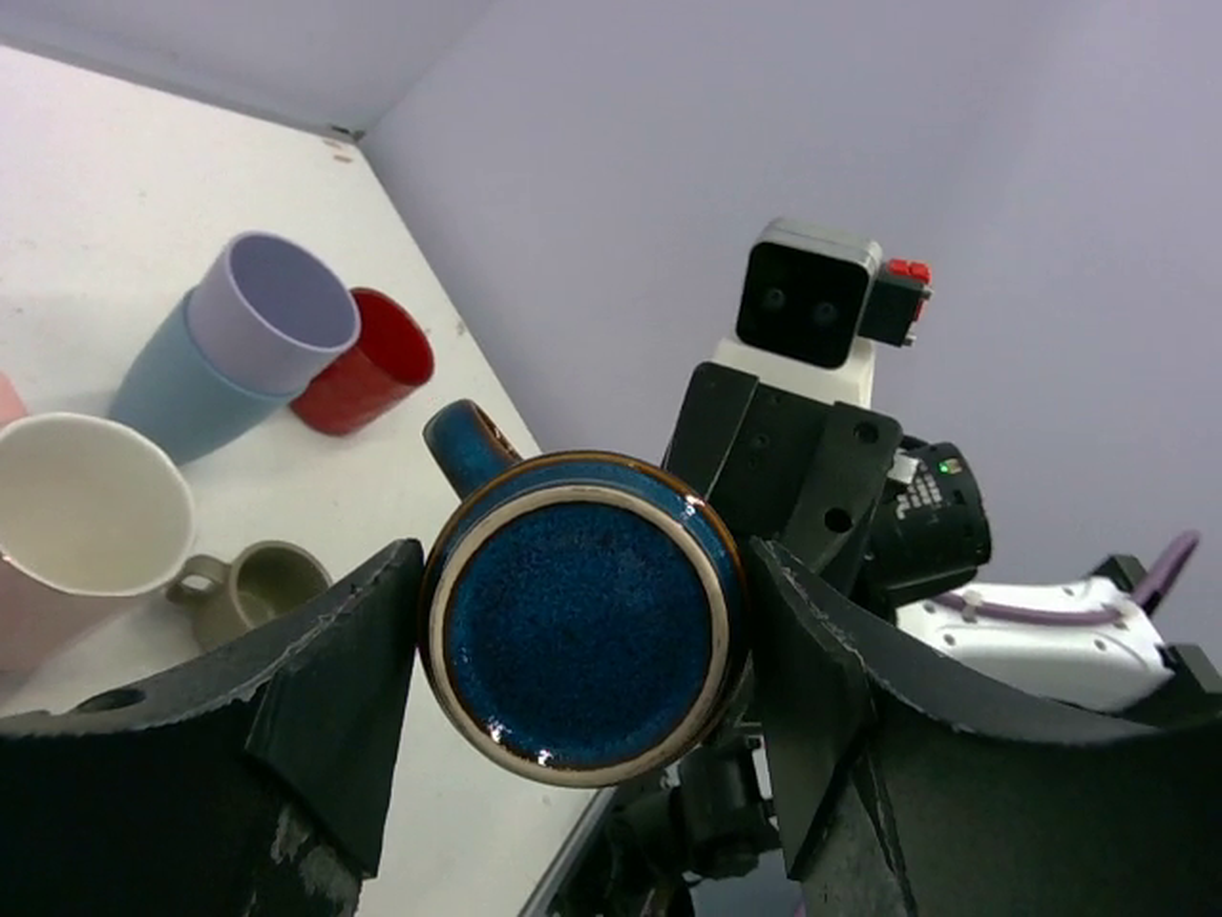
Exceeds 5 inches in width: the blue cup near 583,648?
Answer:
no
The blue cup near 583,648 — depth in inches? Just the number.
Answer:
4.9
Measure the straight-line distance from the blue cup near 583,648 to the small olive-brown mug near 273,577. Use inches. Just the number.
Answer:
14.9
